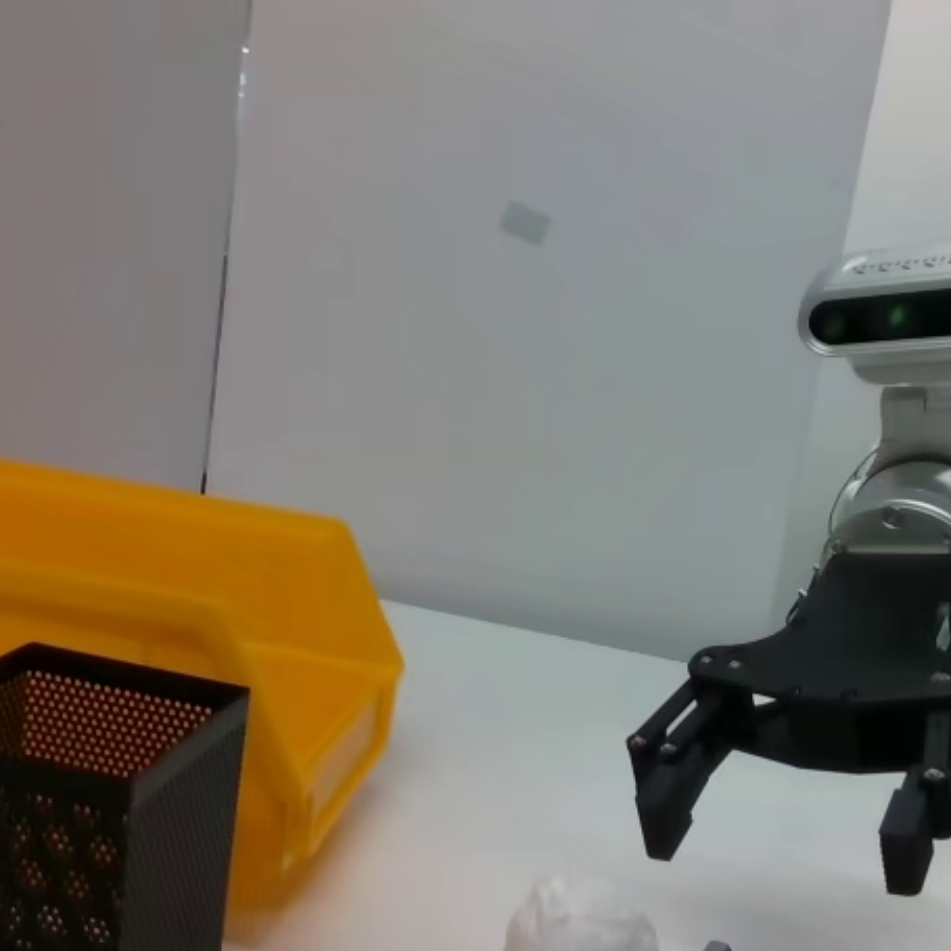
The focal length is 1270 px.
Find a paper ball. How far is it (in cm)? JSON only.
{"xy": [584, 943], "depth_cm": 41.7}
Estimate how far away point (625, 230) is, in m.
0.81
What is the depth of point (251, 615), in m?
0.55
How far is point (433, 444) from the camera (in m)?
0.85
